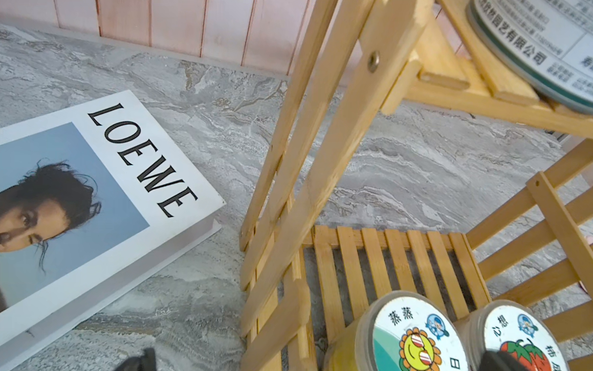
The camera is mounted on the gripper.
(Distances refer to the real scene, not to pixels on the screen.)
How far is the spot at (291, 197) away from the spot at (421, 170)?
It comes to 13.6 in.
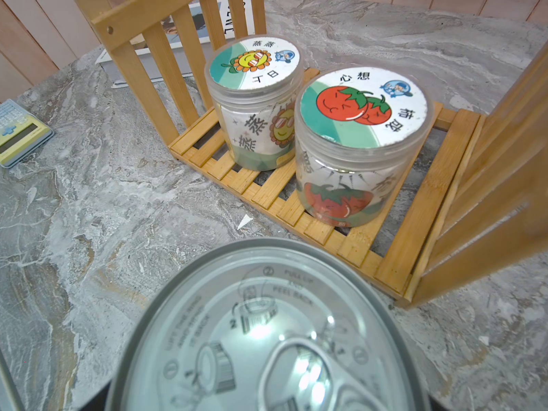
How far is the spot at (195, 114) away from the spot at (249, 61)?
It comes to 5.1 in.
